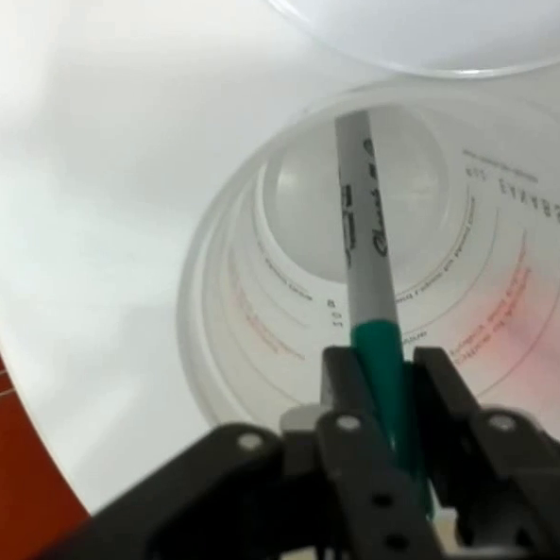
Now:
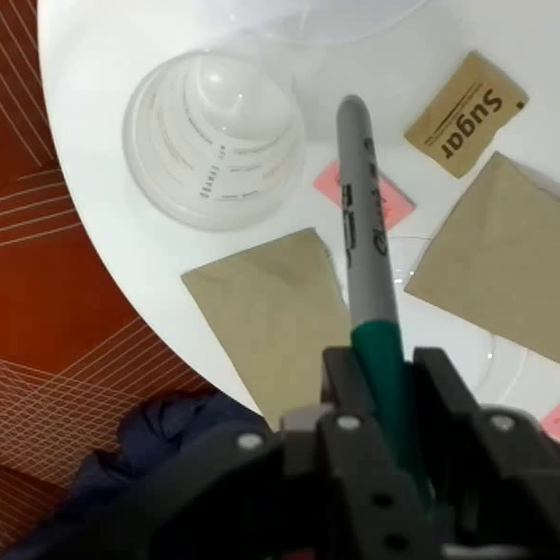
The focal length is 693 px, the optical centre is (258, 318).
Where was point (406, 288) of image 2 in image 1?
out of view
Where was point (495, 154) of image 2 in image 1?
out of view
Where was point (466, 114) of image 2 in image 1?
out of view
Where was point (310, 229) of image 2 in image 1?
hidden
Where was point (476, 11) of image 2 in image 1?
out of view
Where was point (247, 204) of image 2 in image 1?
hidden
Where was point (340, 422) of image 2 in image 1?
on the gripper
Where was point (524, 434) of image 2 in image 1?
on the gripper
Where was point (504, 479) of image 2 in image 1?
on the gripper
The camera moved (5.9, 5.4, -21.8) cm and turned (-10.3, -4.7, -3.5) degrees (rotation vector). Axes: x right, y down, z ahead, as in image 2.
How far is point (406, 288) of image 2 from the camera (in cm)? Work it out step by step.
Match in image 1: out of view, so can't triangulate
Estimated depth ≈ 50.0 cm
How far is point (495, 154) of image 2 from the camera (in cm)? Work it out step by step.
Match in image 1: out of view, so can't triangulate
Estimated depth ≈ 43.9 cm
